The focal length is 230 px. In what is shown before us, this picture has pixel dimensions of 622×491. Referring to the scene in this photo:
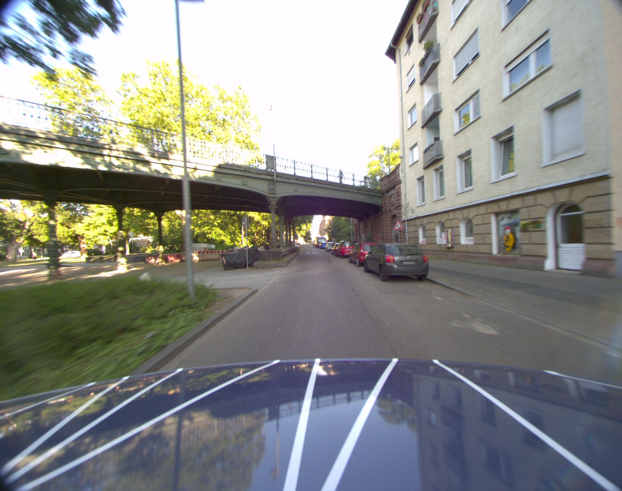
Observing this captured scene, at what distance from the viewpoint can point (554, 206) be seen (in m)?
7.48

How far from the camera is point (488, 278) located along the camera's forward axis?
8.31 m

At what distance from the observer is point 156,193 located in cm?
1509

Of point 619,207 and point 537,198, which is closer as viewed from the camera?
point 619,207

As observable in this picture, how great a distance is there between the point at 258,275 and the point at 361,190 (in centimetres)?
1370

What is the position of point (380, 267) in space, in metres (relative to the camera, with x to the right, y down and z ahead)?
(2.63, 0.83, 8.50)

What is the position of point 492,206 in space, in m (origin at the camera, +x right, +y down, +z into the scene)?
(8.22, -1.77, 10.08)

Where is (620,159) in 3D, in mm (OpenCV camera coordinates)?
(8352, -2327, 5878)

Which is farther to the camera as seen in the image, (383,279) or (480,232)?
(480,232)

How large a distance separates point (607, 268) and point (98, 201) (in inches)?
943

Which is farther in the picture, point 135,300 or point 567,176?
point 567,176

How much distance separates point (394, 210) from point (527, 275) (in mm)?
13392

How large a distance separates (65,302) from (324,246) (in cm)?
4278

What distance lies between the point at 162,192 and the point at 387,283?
1495 centimetres

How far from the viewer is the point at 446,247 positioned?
1309cm

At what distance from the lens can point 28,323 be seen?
3.55 m

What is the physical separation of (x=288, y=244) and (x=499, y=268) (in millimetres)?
18115

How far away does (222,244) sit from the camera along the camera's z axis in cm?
3577

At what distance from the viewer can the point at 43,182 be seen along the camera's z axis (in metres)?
12.2

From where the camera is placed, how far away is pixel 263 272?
1307cm

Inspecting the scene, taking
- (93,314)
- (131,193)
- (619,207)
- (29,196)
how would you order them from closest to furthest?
(93,314) < (619,207) < (29,196) < (131,193)

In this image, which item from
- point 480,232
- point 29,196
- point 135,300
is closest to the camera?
point 135,300

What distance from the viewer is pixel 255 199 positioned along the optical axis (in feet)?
62.0
